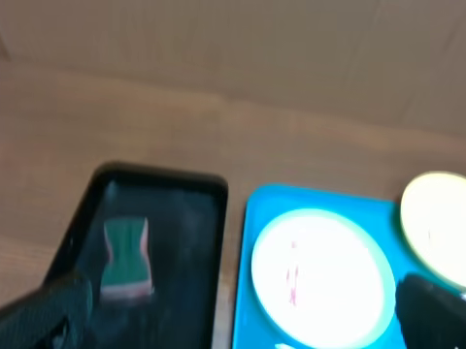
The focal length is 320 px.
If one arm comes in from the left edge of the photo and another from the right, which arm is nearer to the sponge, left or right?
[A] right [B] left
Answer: [B]
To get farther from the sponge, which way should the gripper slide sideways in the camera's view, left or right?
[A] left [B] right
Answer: [B]
